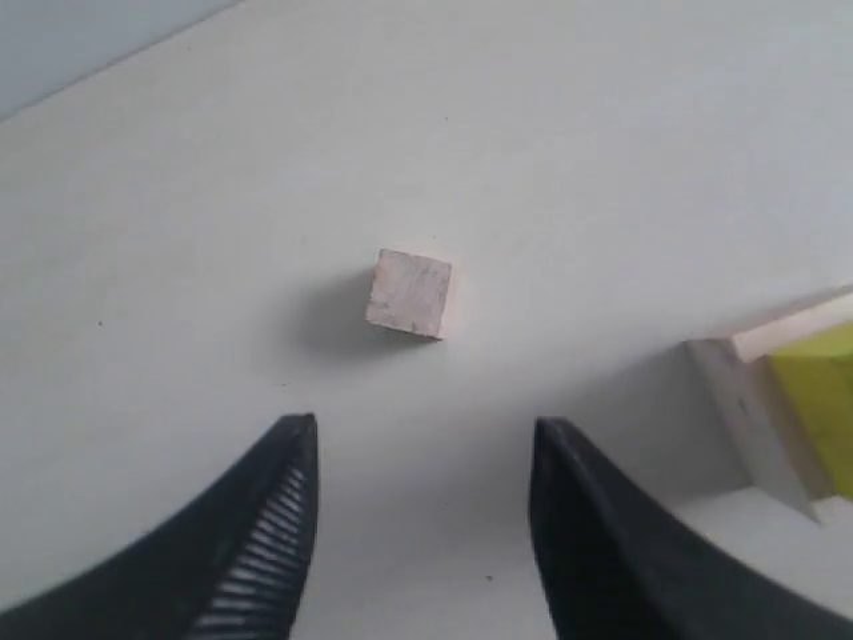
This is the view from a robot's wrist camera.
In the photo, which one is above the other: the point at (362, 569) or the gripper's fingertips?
the gripper's fingertips
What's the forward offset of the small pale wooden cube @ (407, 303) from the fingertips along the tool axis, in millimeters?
201 mm
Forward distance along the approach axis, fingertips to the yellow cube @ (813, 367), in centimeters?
10 cm
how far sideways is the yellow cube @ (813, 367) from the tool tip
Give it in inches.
right by 5 in
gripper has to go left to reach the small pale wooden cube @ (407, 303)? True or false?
true
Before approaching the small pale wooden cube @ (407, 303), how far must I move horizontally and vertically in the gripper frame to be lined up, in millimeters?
left by 10 mm; down by 48 mm
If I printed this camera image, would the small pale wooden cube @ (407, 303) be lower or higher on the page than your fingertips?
higher
